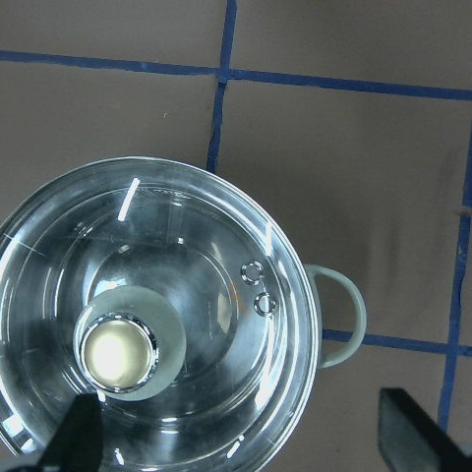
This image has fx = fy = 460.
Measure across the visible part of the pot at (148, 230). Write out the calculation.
True size ≈ 24.2 cm
Opposite edges: (2, 224), (282, 442)
Apparent size = √((282 − 2)² + (442 − 224)²) = 355 px
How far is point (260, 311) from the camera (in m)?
0.358
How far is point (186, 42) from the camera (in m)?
0.445
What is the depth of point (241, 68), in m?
0.441
